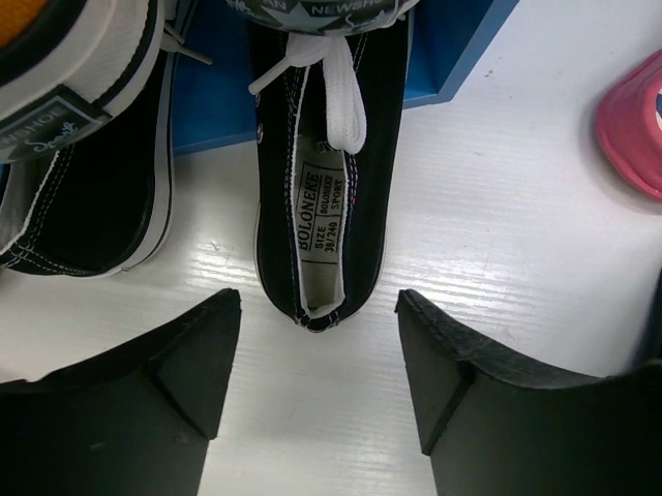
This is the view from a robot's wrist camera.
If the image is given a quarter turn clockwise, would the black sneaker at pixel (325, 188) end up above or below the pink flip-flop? above
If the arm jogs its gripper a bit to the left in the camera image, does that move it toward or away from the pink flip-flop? away from
